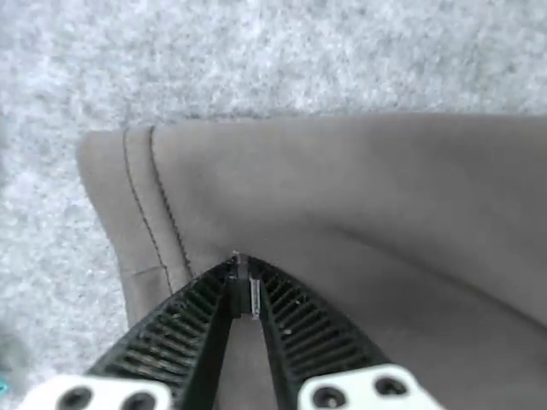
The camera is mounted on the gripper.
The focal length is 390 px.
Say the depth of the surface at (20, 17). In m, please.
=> 0.106m
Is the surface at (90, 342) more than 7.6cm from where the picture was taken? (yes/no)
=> Yes
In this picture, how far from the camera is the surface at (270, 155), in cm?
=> 10.7cm
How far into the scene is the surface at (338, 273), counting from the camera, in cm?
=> 11.5cm
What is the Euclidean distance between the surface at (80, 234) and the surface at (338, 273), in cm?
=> 7.9cm
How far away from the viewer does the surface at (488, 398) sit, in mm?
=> 122mm
